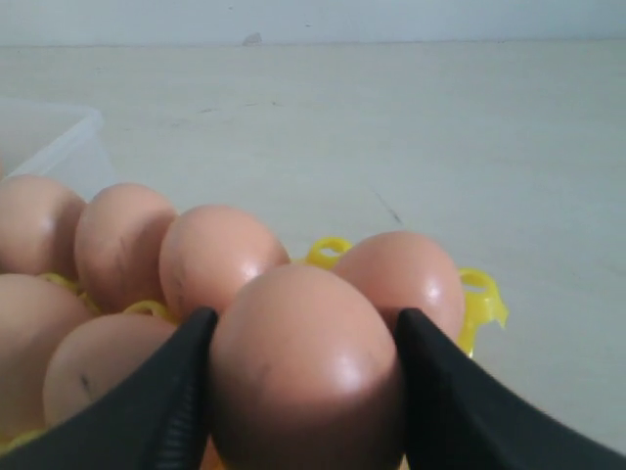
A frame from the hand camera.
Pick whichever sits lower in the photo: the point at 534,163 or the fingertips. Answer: The fingertips.
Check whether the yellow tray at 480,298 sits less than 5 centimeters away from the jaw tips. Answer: No.
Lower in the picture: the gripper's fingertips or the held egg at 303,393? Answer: The held egg at 303,393.
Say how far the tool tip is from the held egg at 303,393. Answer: 37 millimeters.
